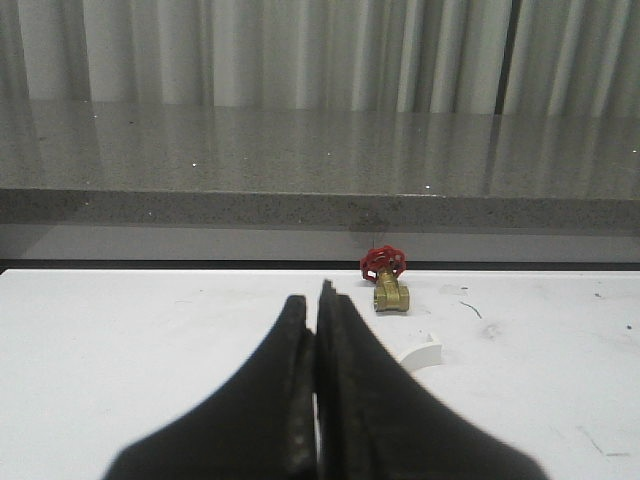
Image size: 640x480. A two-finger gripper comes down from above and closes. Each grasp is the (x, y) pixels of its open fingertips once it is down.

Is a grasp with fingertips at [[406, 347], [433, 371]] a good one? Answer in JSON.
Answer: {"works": true}

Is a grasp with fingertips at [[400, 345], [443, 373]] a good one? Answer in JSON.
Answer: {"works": true}

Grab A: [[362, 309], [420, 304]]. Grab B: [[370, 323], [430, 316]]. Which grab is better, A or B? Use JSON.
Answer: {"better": "A", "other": "misses"}

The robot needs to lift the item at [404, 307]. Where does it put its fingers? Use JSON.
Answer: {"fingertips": [[348, 269], [410, 281]]}

